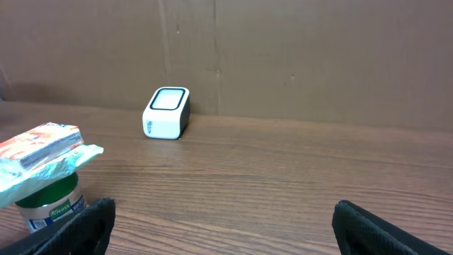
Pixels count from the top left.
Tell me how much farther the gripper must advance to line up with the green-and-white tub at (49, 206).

0.130 meters

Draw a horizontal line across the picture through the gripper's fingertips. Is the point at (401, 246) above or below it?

Below

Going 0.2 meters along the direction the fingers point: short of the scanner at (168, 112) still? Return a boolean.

True

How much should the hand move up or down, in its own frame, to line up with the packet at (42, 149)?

Down by 0.059 meters

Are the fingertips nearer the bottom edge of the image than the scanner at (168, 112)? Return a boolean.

True

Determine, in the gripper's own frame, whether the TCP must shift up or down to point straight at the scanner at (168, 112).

Down

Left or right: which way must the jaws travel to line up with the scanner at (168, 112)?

Left

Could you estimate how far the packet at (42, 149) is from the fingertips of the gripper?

0.259 meters

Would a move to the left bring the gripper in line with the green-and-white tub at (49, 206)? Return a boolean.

True

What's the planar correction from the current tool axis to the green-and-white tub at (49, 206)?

Left by 0.206 meters / down by 0.125 meters

